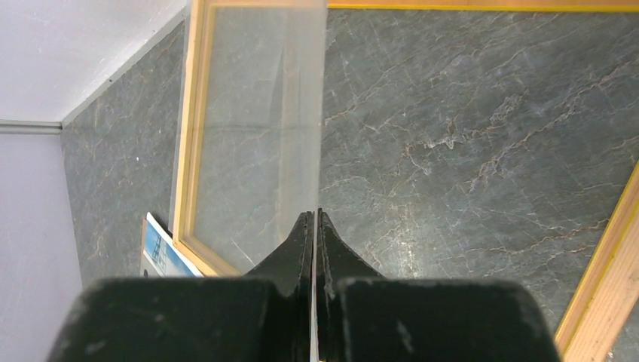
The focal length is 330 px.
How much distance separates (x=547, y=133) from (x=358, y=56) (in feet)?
0.48

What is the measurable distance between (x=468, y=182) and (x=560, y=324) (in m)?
0.10

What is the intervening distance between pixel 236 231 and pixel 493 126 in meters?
0.29

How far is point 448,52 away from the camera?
22.1 centimetres

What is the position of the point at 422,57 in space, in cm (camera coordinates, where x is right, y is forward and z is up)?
(7.5, 23.3, 8.9)

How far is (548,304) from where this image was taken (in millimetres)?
198

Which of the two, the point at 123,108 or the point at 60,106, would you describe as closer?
the point at 123,108

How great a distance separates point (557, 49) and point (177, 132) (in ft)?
1.43

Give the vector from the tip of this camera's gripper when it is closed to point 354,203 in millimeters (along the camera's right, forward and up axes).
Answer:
(33, 132, -1)

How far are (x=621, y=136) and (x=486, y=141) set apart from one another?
6.5cm

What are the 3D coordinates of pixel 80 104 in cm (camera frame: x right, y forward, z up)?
(-52.9, 71.9, 17.3)

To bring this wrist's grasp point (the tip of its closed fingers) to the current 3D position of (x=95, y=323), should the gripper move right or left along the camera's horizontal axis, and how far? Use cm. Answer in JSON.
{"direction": "left", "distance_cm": 2.0}

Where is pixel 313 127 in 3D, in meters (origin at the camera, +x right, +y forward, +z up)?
(-0.004, 0.300, 0.050)

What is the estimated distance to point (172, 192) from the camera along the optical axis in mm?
484

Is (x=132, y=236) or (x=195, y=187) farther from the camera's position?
(x=132, y=236)

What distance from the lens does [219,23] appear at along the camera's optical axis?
37.3 centimetres

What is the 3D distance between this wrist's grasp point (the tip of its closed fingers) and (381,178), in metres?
0.13

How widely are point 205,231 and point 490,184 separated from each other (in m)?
0.35

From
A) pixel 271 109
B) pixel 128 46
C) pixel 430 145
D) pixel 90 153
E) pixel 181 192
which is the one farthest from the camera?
pixel 90 153

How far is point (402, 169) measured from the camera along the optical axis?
0.821ft

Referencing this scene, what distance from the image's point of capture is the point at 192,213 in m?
0.45

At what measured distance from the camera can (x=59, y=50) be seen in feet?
1.66

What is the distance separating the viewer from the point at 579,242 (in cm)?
18.6

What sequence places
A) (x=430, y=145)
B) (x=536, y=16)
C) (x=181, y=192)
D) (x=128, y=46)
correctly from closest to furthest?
(x=536, y=16)
(x=430, y=145)
(x=181, y=192)
(x=128, y=46)

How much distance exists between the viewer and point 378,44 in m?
0.25

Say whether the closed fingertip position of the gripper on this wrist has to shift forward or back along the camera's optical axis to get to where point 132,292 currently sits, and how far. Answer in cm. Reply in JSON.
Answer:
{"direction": "back", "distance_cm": 11.7}

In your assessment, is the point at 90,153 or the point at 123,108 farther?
the point at 90,153
